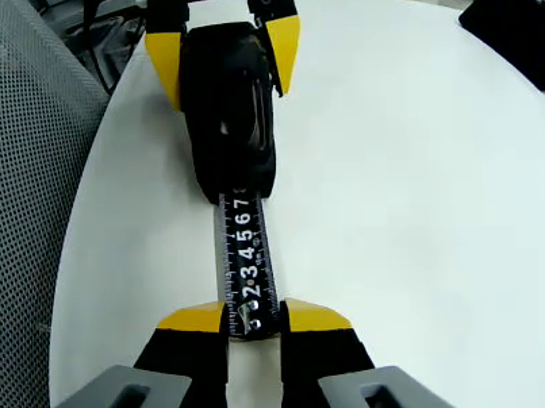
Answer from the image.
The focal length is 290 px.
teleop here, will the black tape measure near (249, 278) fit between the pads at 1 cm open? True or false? False.
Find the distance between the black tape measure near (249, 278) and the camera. The depth is 12.8 cm.
